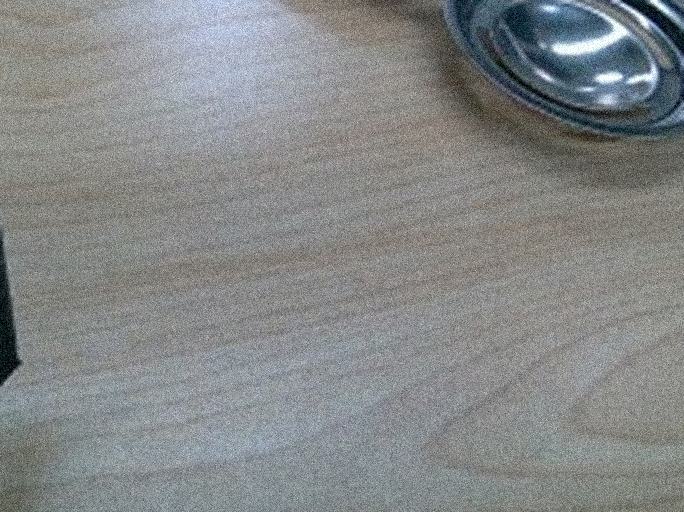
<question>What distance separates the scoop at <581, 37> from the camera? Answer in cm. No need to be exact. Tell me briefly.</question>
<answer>Maybe 18 cm.</answer>
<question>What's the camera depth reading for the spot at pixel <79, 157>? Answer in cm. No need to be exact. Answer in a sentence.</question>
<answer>It's 14 cm away.</answer>
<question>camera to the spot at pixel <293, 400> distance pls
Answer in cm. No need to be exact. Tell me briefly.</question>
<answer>Roughly 12 cm.</answer>
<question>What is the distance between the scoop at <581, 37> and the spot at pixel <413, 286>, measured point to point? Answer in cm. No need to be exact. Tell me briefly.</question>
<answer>Roughly 9 cm.</answer>
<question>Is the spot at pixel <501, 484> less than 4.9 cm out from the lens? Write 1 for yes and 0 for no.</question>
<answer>0</answer>
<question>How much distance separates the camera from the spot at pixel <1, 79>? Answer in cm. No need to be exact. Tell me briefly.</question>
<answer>15 cm from the camera.</answer>
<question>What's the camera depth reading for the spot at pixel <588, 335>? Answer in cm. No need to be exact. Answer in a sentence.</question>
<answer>It's about 14 cm away.</answer>
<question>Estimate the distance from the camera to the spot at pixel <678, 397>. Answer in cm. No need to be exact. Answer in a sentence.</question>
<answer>The spot at pixel <678, 397> sits about 14 cm away.</answer>
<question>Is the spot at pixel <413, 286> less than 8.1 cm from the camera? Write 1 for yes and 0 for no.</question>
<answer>0</answer>
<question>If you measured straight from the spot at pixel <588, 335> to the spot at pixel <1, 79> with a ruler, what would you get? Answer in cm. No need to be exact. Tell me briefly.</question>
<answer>Somewhere around 13 cm.</answer>
